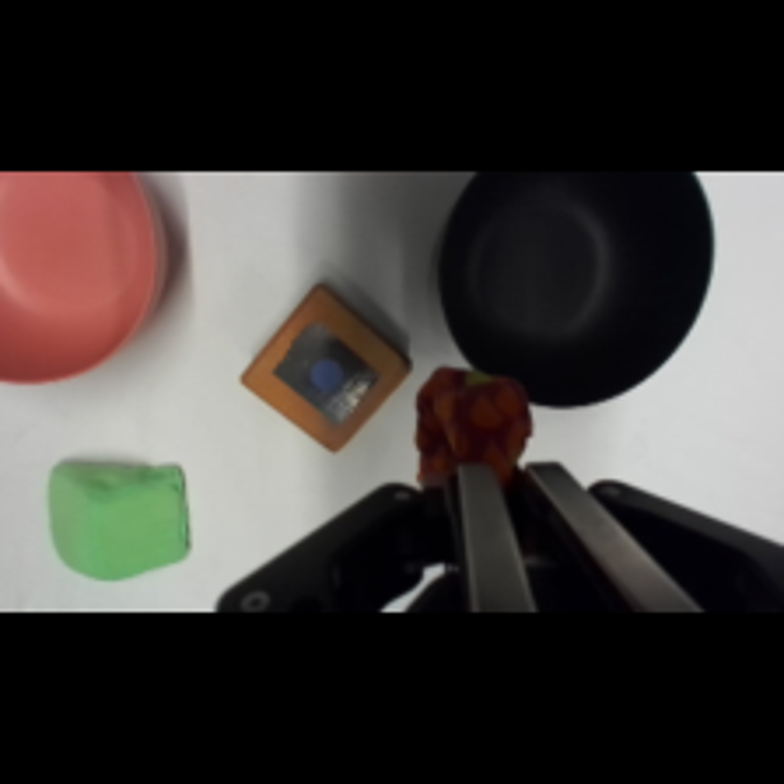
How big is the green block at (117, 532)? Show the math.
True span ≈ 9.0 cm
Edges: (117, 463), (117, 579)
Apparent span = 579 − 463 = 116 px
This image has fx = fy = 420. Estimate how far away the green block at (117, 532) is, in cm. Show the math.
Depth = focal length × true span ÷ apparent span = 420 × 9.0 ÷ 116 = 32.6 cm
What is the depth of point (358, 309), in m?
0.323
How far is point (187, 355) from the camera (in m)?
0.324
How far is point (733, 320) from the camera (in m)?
0.343
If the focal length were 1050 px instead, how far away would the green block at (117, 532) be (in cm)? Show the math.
Depth = focal length × true span ÷ apparent span = 1050 × 9.0 ÷ 116 = 81.5 cm
